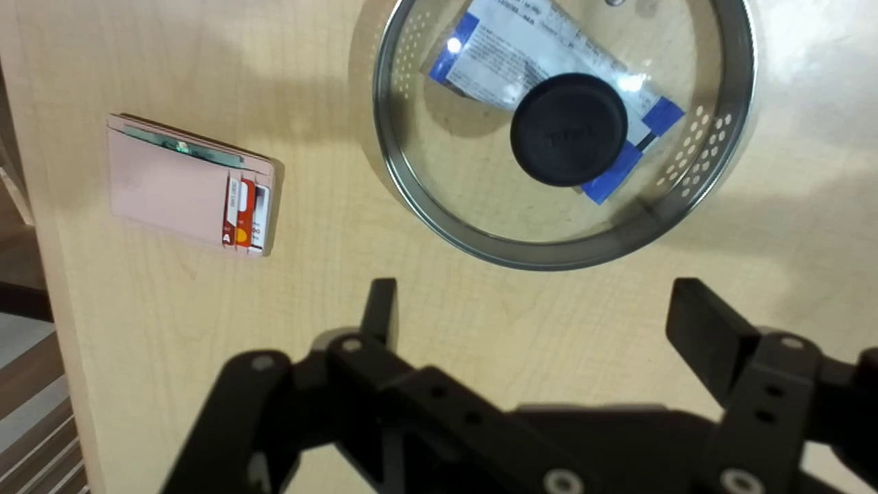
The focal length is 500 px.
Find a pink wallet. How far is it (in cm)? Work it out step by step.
Location: (193, 196)
Endpoints: (109, 160), (270, 211)
Span in pixels = sqrt((270 - 109)^2 + (211 - 160)^2) = 169 px
Physical span ≈ 11.1 cm
Depth = focal length * physical span / span in pixels = 500 * 11.1 / 169 = 32.8 cm
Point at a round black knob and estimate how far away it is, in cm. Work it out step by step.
Location: (568, 132)
Endpoints: (510, 130), (627, 130)
Span in pixels = 627 - 510 = 117 px
Physical span ≈ 5.3 cm
Depth = focal length * physical span / span in pixels = 500 * 5.3 / 117 = 22.6 cm
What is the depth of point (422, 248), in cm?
35.9
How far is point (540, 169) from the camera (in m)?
0.24
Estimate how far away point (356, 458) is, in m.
0.11
